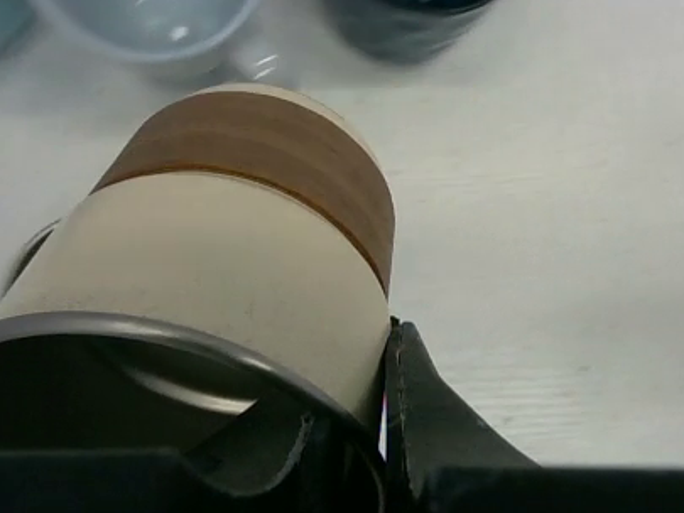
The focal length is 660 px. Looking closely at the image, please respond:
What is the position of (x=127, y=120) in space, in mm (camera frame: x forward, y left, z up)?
(332, 104, 67)

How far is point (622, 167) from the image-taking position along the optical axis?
0.348m

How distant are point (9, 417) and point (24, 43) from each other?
252 millimetres

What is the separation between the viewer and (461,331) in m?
0.344

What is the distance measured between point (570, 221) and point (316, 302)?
267 millimetres

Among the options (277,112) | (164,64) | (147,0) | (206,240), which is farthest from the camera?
(147,0)

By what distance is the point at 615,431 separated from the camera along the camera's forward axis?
13.76 inches

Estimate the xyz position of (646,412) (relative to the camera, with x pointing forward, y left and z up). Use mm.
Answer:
(351, -169, -87)

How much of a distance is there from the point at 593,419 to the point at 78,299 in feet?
1.034

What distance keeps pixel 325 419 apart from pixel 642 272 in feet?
0.987

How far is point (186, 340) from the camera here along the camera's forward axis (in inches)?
3.81

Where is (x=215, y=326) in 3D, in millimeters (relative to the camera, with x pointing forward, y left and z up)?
(100, 18, -10)

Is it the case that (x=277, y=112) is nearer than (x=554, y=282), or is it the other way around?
(x=277, y=112)

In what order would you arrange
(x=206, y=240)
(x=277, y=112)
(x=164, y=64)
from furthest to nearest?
(x=164, y=64)
(x=277, y=112)
(x=206, y=240)

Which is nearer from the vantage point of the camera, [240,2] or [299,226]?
[299,226]

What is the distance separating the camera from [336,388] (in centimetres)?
10.5

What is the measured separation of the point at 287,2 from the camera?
1.103 feet

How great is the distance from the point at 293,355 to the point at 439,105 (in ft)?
0.866

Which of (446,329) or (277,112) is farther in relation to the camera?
(446,329)

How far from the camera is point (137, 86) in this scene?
33.2cm

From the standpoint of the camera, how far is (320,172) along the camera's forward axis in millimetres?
138

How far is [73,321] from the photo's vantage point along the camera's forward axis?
99 mm
